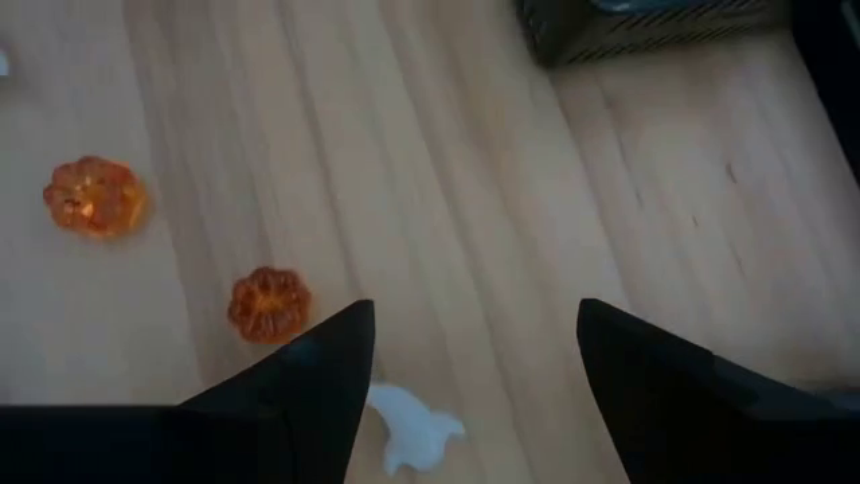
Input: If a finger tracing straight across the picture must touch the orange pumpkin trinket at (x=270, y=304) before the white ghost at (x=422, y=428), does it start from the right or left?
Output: Left.
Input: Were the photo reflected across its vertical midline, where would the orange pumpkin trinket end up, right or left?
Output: Right.
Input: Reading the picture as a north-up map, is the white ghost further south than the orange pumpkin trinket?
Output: Yes.
